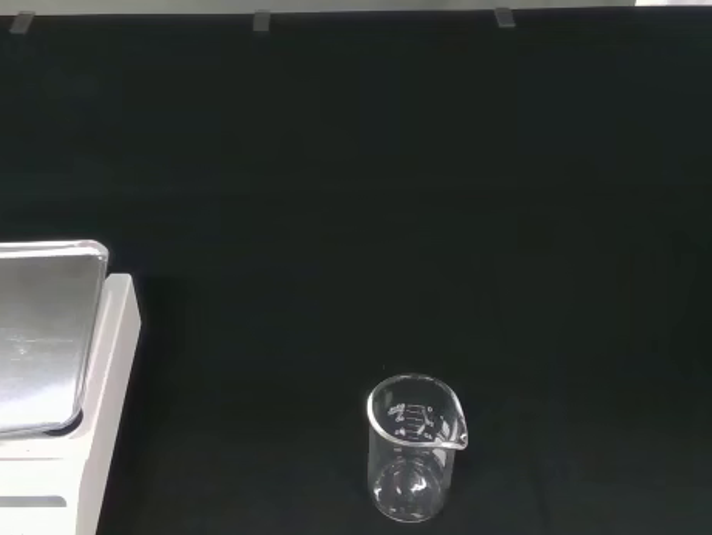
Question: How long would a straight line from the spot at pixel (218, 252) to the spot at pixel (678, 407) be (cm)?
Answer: 35.3

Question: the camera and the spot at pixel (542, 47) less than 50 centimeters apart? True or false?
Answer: False

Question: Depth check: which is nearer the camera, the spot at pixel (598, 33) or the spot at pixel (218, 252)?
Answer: spot at pixel (218, 252)

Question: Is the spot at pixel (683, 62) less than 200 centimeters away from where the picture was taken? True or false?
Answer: True

